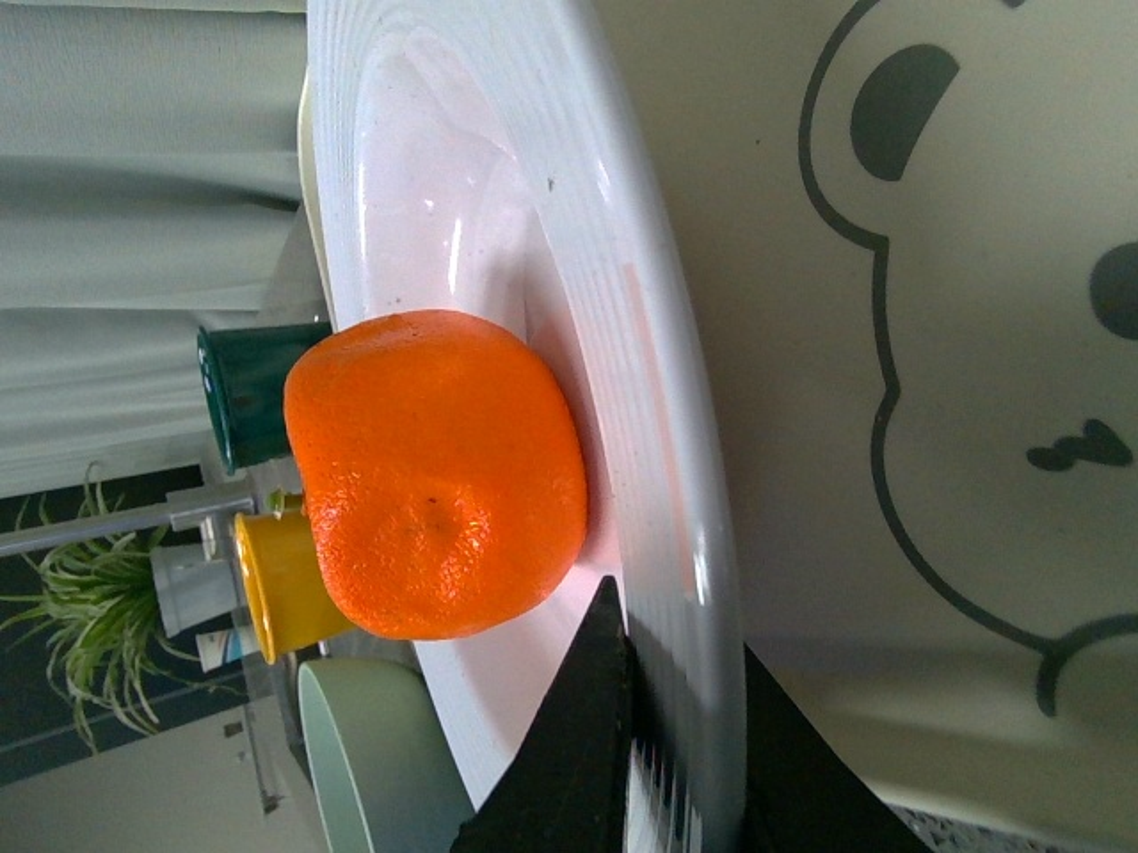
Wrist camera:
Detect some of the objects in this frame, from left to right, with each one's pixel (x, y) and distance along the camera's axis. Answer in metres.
1. gray curtain: [150, 191], 0.377 m
2. dark green cup: [244, 372], 0.334 m
3. yellow cup: [290, 606], 0.331 m
4. light green cup: [384, 773], 0.248 m

